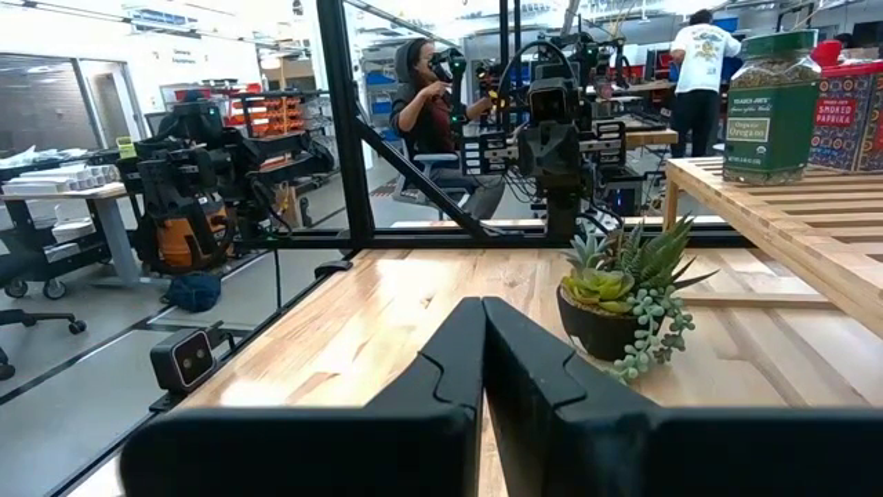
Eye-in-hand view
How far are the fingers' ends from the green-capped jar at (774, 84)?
33.1 centimeters

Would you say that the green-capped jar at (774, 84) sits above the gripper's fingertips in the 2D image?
yes

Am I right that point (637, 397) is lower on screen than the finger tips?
yes

